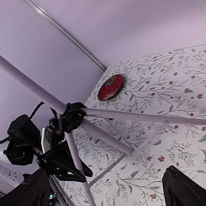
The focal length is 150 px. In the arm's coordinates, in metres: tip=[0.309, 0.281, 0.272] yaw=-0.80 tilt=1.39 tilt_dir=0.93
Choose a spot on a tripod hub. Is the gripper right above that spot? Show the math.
Tripod hub: pixel (71, 117)
Spot straight below the gripper: (191, 200)
Offset right in the image ≈ -0.083 m
Offset up in the image ≈ 0.128 m
Image right, in the arm's axes = (cos(yaw), sin(yaw)) = (cos(-0.80), sin(-0.80)) = (0.697, -0.717)
Image up, in the arm's axes = (-sin(yaw), cos(yaw)) = (0.717, 0.697)
Move = offset right · image right + offset up · image up = -0.083 · (0.697, -0.717) + 0.128 · (0.717, 0.697) = (0.034, 0.149) m
New position = tip + move = (0.309, 0.281) + (0.034, 0.149) = (0.343, 0.430) m
Length of the move = √(0.034² + 0.149²) = 0.153 m
Lined up (within 0.02 m)? 0.153 ≥ 0.02, so no
